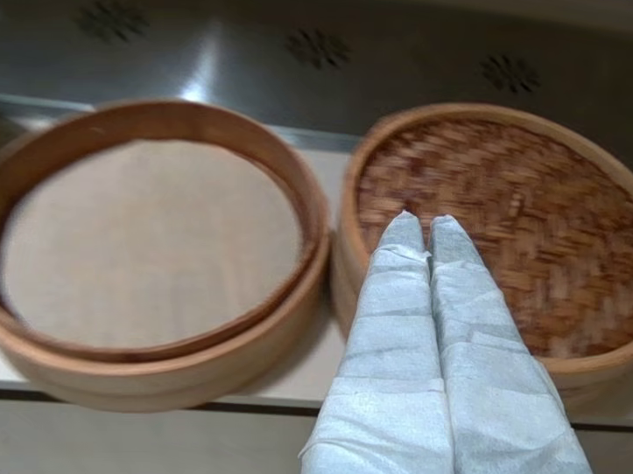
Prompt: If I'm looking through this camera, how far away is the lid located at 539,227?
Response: ~420 millimetres

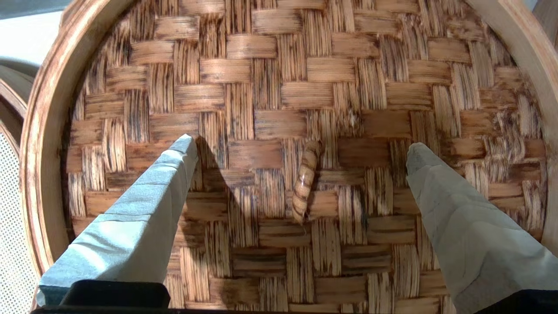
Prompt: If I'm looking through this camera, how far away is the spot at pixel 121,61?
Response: ~130 millimetres

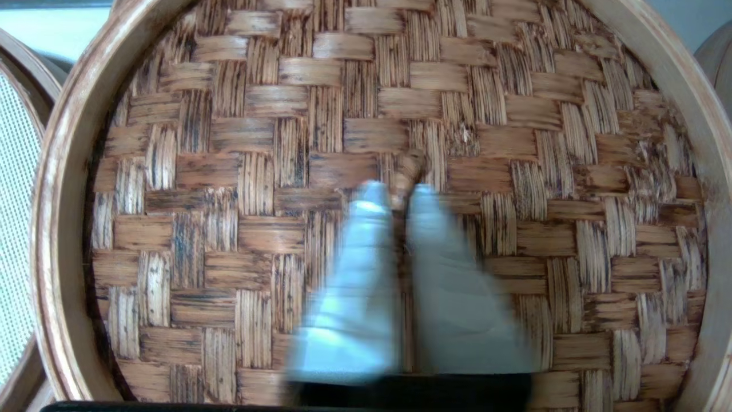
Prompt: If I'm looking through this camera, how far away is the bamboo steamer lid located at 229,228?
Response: ~132 millimetres

